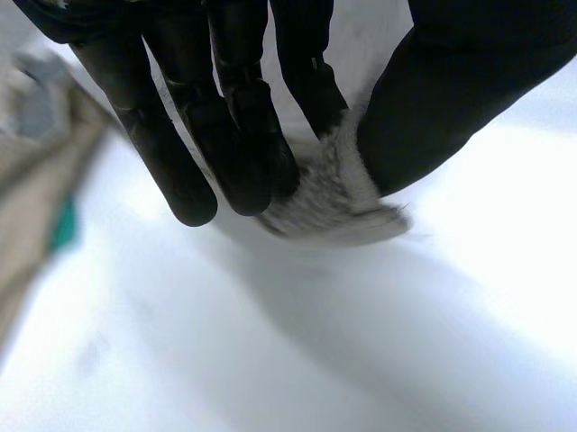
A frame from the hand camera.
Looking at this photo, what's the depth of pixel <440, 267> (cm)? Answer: 24.1 centimetres
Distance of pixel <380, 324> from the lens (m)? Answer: 0.232 metres
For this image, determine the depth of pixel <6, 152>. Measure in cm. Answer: 26.6 centimetres
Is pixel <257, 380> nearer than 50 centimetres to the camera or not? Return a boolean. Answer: true
